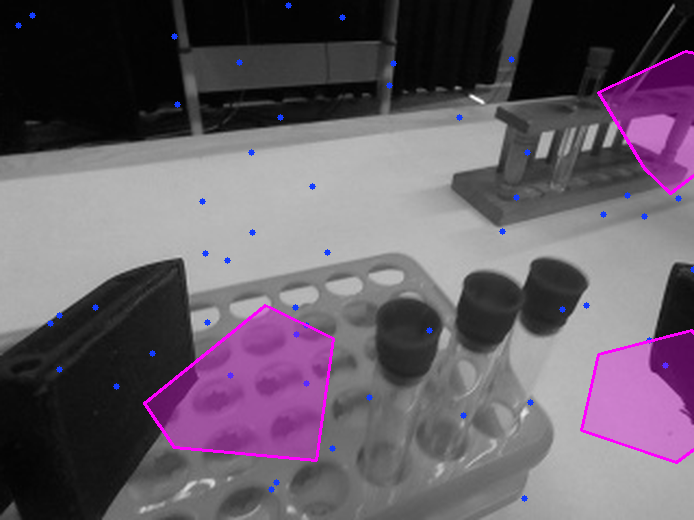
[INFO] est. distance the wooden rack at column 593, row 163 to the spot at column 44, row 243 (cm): 45.9
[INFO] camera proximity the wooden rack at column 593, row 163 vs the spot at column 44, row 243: spot at column 44, row 243
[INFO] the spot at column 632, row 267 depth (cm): 33.1
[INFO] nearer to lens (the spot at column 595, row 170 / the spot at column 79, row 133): spot at column 595, row 170
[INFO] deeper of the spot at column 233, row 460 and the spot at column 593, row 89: spot at column 593, row 89
